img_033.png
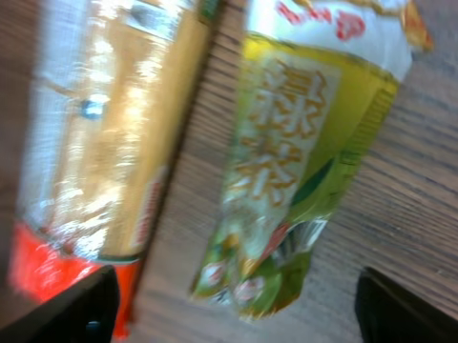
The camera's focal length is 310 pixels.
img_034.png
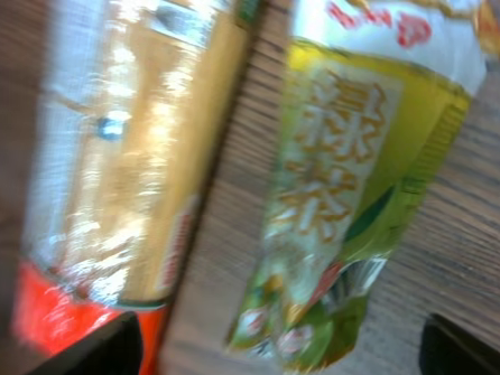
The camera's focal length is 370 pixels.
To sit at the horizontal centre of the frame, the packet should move right.
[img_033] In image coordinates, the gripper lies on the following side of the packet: right.
